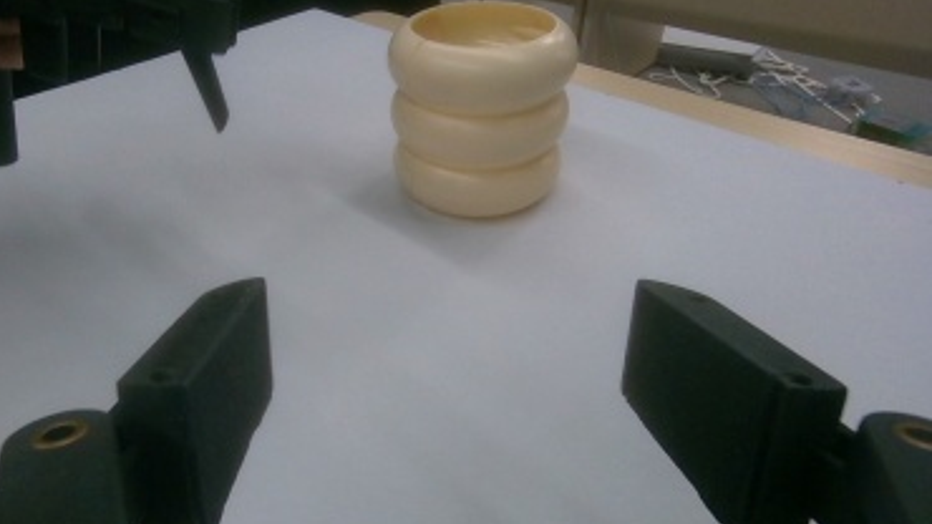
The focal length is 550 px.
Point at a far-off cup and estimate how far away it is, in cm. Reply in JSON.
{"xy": [482, 56], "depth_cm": 26.6}
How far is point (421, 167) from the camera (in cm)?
32.2
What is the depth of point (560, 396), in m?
0.23
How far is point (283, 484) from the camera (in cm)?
20.9
